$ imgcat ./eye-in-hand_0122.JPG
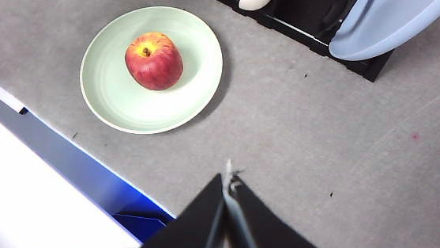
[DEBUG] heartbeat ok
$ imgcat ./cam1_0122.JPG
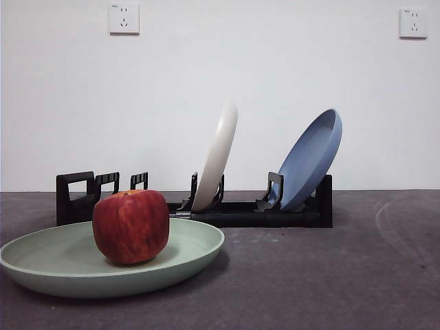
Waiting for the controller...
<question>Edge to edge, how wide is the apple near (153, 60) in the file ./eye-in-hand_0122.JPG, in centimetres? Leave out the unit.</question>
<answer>7</answer>
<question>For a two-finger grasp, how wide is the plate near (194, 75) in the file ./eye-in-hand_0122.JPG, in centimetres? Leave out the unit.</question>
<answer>20</answer>
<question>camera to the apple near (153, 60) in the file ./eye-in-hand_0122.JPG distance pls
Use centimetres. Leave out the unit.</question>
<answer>45</answer>
